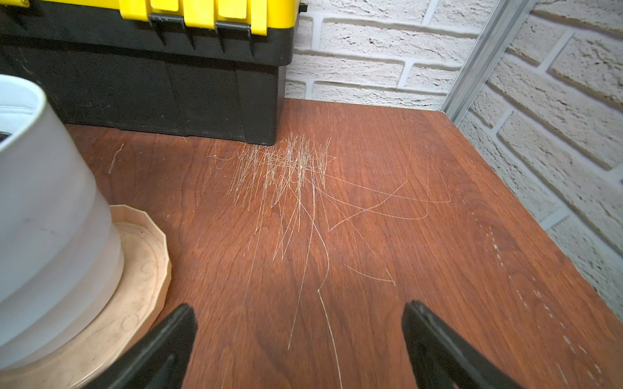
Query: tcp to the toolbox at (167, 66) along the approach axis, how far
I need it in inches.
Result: 7.2 inches
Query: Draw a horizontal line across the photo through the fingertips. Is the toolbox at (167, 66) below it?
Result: no
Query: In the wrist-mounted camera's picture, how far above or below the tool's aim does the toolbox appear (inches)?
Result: 3.7 inches up
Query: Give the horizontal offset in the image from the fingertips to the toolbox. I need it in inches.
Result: 5.3 inches to the left
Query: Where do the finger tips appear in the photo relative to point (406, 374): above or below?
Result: above
